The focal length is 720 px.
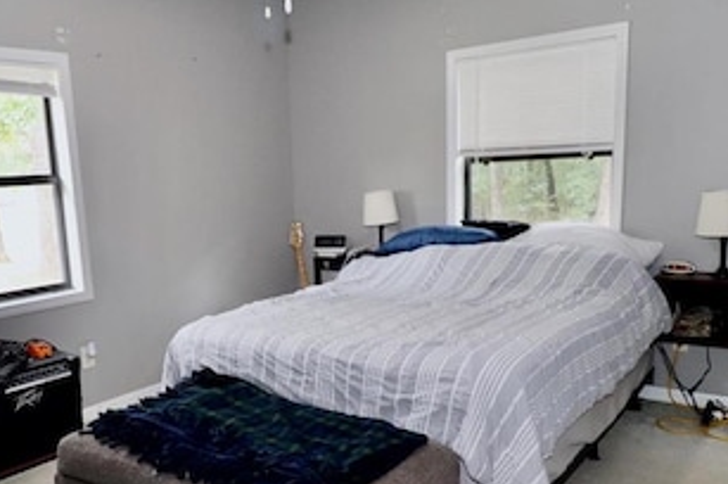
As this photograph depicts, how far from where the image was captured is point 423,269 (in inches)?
158

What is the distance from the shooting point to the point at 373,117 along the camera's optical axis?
16.8 feet

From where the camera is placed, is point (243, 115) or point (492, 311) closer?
point (492, 311)

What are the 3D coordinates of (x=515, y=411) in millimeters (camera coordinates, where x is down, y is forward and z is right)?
(564, 2438, 484)

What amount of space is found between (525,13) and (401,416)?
9.29ft

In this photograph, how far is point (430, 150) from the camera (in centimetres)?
491

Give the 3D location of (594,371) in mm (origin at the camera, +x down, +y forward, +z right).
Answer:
(522, 2990, 884)

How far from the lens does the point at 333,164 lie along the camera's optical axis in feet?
17.5

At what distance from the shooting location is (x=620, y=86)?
4.29 meters

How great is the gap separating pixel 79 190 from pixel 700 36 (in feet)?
11.0

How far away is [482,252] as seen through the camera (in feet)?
13.2

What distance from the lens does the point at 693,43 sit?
410cm

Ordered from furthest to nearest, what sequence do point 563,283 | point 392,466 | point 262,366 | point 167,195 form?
1. point 167,195
2. point 563,283
3. point 262,366
4. point 392,466

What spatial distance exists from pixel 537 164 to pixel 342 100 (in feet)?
4.69

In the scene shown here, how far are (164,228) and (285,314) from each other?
156 centimetres

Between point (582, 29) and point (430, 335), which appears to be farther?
point (582, 29)

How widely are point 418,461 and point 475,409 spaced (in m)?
0.30

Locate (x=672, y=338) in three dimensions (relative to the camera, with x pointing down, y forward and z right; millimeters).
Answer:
(520, 4030, 1569)

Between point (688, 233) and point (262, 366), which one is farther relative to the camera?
point (688, 233)

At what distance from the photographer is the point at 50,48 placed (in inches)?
150

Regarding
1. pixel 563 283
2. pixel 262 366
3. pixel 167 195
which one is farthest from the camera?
pixel 167 195

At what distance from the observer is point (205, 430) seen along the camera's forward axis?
231 centimetres

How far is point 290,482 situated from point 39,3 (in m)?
3.03
